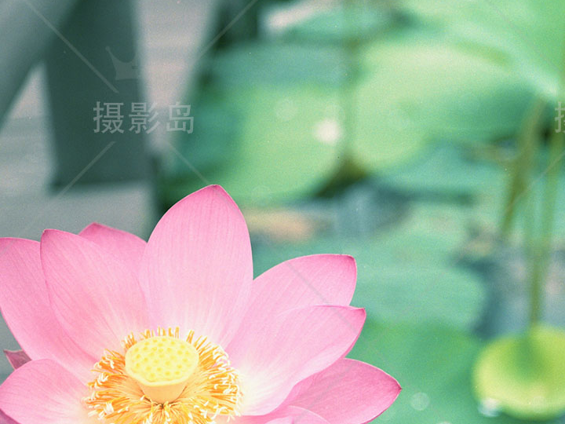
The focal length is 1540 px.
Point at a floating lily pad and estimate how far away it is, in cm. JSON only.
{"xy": [314, 109], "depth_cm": 165.3}
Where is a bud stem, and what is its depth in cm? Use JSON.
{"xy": [555, 157], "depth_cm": 131.8}
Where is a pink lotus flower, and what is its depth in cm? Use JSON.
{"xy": [167, 396], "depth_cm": 65.0}
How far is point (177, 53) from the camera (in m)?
1.580
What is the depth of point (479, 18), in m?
1.541
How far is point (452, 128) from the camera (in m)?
1.601
